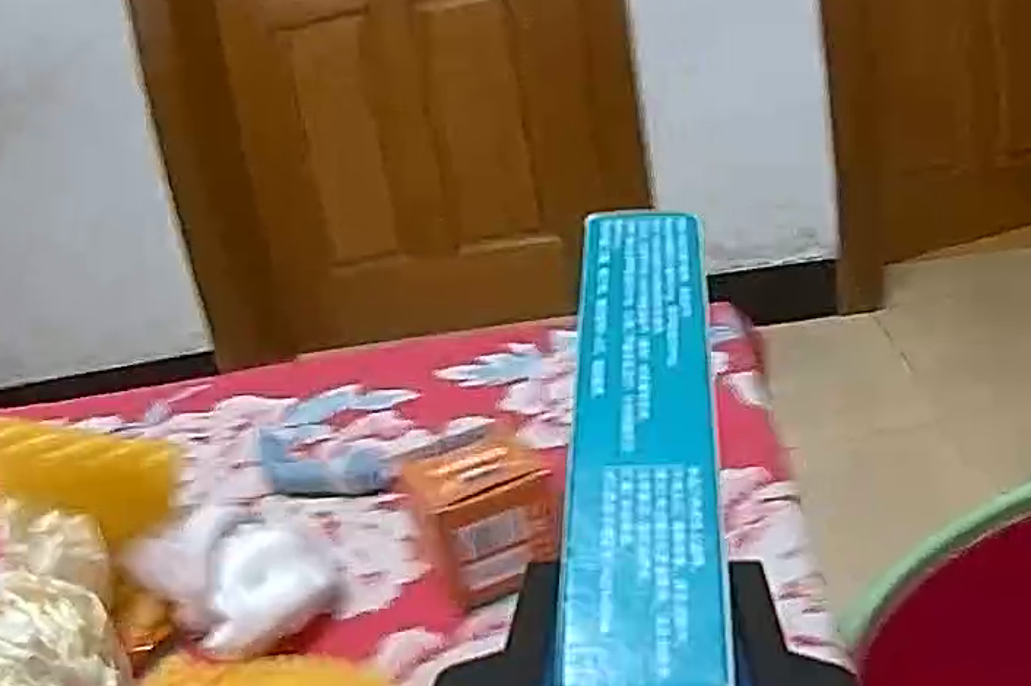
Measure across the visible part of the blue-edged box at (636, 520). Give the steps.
True size ~ 1.9 cm
Edges: (562, 520), (722, 520)
Size in pixels = 722 - 562 = 160 px
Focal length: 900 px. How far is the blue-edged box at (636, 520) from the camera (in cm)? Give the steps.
Distance = focal length * true size / size in pixels = 900 * 1.9 / 160 = 10.7 cm
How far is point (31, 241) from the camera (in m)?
1.643
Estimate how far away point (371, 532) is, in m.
0.350
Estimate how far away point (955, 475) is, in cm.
126.7
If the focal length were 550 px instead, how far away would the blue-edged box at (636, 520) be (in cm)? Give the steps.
Distance = focal length * true size / size in pixels = 550 * 1.9 / 160 = 6.5 cm
